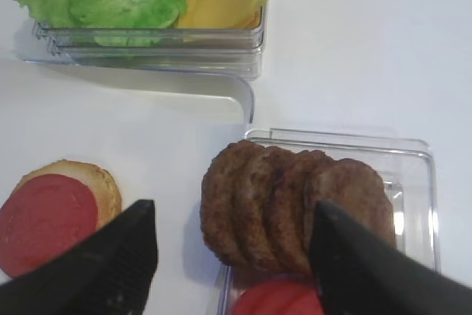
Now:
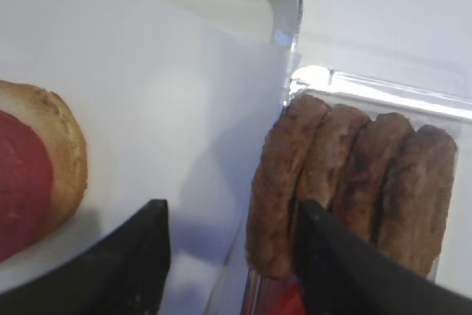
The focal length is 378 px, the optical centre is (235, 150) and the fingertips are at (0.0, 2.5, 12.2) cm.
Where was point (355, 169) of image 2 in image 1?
[276, 177]
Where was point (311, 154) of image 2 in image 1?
[242, 167]
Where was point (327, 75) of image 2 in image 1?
[268, 133]
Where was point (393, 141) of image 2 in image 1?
[305, 161]
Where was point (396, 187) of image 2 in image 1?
[309, 189]
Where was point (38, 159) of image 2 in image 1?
[89, 204]
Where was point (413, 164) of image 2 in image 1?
[319, 173]
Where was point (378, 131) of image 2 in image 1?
[294, 156]
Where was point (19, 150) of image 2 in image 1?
[78, 199]
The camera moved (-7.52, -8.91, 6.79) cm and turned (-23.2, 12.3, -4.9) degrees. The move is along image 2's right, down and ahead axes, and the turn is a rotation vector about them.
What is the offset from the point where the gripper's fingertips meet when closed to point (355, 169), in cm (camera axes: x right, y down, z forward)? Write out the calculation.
Same point in image 1: (276, 177)
Lens distortion: small
Corrected for the turn = (276, 177) rotated by (23.2, -12.3, 4.9) degrees = (198, 19)
Parallax in x = 198 - 355 = -157 px
Pixels from centre = 198 - 235 = -37 px
Depth = (focal length * move right - pixels from centre * move ahead) / parallax = (378 * (-7.52) - (-37) * 6.79) / (-157) = (-2842.56 - (-251.23)) / (-157) = -2591.33 / (-157) = 16.5 cm
Right of the camera = (x - centre x) * depth / focal length = (355 - 235) * 16.5 / 378 = 5.2 cm
Down from the camera = (y - centre y) * depth / focal length = (169 - 150) * 16.5 / 378 = 0.8 cm
From the fingertips = (right, down, depth) - fingertips = (5.2, 0.8, 16.5) - (0.0, 2.5, 12.2) = (5.2, -1.7, 4.3) cm
Between the fingers? no
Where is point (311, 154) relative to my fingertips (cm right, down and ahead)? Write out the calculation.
Same point in image 1: (242, 167)
Lens distortion: small
Corrected for the turn = (242, 167) rotated by (23.2, -12.3, 4.9) degrees = (162, 3)
Parallax in y = 3 - 154 = -151 px
Pixels from centre = 3 - 150 = -147 px
Depth = (focal length * move down - pixels from centre * move ahead) / parallax = (378 * (-8.91) - (-147) * 6.79) / (-151) = (-3367.98 - (-998.13)) / (-151) = -2369.85 / (-151) = 15.7 cm
Right of the camera = (x - centre x) * depth / focal length = (311 - 235) * 15.7 / 378 = 3.2 cm
Down from the camera = (y - centre y) * depth / focal length = (154 - 150) * 15.7 / 378 = 0.2 cm
From the fingertips = (right, down, depth) - fingertips = (3.2, 0.2, 15.7) - (0.0, 2.5, 12.2) = (3.2, -2.3, 3.5) cm
Between the fingers? no
